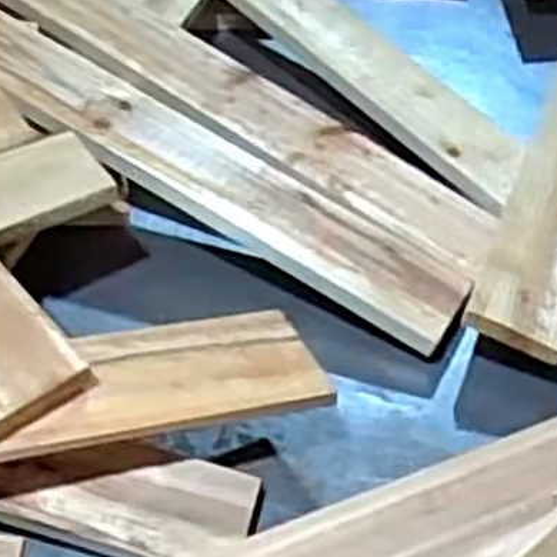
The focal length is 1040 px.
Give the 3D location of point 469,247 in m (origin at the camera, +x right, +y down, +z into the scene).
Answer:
(0.123, -0.020, 0.665)

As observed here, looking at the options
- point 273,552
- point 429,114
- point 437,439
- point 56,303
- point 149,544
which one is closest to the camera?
point 273,552

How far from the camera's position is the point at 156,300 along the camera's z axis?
2.214 feet

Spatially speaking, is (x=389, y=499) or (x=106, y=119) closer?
(x=389, y=499)

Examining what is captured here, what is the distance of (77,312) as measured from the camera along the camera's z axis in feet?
2.17

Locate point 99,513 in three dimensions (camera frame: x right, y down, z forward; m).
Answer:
(-0.091, 0.119, 0.541)

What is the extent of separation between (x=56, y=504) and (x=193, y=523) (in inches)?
2.78

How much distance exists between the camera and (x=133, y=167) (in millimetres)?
654

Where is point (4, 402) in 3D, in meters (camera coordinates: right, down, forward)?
(-0.130, 0.058, 0.500)

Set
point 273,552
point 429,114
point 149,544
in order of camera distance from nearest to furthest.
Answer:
point 273,552, point 149,544, point 429,114

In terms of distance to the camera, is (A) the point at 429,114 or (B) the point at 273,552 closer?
(B) the point at 273,552

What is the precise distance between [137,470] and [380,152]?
27.9 centimetres

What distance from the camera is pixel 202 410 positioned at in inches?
21.14

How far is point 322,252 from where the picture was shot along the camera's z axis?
64.1 centimetres

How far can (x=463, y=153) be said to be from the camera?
2.347 ft

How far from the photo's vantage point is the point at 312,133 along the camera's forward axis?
703mm

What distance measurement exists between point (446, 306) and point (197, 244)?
0.17m

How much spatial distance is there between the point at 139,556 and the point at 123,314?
6.82 inches

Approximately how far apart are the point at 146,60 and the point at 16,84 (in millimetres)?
95

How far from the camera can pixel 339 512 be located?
51.0cm

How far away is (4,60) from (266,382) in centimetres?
29.5

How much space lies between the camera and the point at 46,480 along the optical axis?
1.798 ft

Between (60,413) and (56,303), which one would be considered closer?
(60,413)
